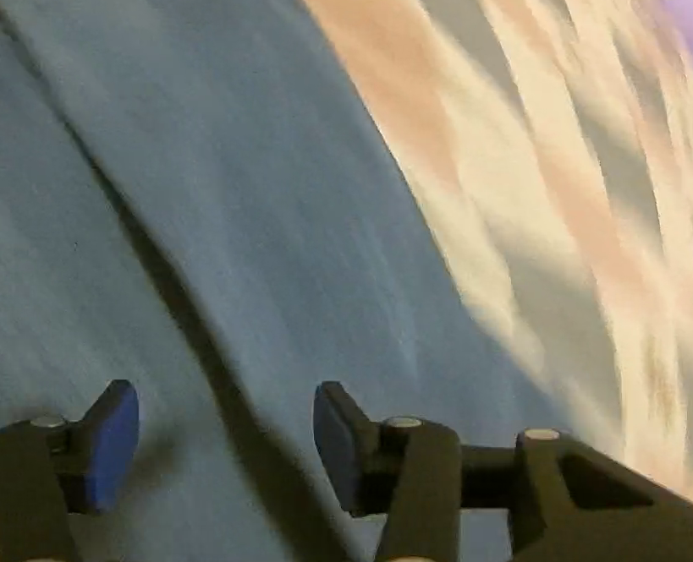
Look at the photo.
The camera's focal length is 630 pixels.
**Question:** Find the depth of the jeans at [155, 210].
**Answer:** About 0.209 m

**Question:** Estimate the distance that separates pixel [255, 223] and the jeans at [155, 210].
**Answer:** About 0.040 m

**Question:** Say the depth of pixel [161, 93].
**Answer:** About 0.226 m

